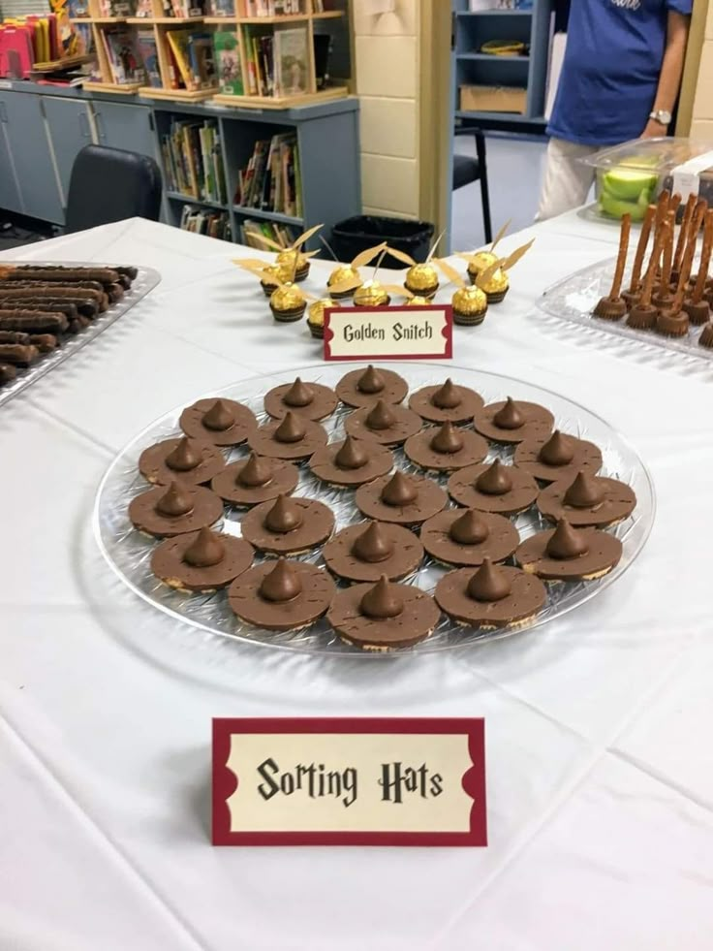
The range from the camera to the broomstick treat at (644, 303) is 1.054 metres.
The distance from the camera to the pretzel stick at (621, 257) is 1.060 metres.
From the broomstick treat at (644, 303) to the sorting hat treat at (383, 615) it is 0.485 metres.
